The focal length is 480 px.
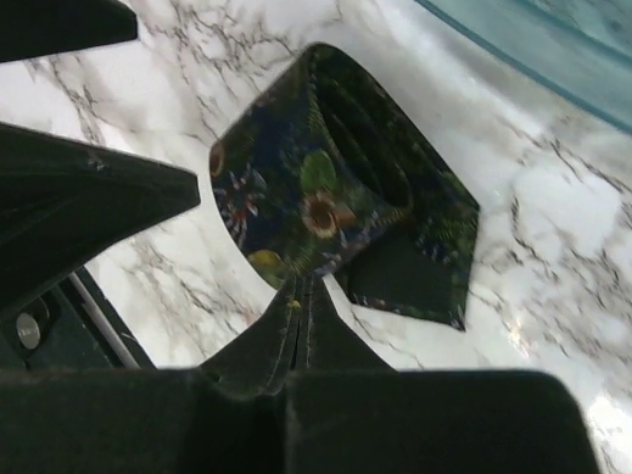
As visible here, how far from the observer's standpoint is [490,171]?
0.674ft

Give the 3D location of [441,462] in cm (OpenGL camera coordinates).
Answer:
(0.8, -1.4, -3.0)

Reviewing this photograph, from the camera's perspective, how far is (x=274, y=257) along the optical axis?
0.197m

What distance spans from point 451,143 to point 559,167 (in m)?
0.046

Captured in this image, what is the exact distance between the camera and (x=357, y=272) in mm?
237

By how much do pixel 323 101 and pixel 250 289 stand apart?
12.8cm

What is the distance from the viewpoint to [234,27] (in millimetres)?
258

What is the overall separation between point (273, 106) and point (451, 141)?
0.081 meters

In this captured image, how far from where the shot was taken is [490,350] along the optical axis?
0.218 metres

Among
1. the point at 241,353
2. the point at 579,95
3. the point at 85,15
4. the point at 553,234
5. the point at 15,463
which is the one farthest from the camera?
the point at 553,234

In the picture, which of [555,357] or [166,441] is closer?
[166,441]

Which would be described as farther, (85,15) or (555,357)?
(555,357)

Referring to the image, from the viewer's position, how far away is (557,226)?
0.643 feet

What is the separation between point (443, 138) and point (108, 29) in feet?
0.475

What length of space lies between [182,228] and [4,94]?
206 mm

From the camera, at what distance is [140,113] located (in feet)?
0.993

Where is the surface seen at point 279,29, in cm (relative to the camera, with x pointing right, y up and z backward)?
(-1.9, 10.7, -24.5)

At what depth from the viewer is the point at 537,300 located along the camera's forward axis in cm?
20.5

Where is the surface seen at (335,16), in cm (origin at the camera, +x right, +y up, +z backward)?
(0.9, 10.7, -22.9)

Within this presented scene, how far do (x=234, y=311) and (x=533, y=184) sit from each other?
181mm

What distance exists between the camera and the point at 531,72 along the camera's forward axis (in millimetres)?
119

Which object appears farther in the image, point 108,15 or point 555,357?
point 555,357

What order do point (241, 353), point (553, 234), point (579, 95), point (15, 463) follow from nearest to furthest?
point (15, 463), point (241, 353), point (579, 95), point (553, 234)
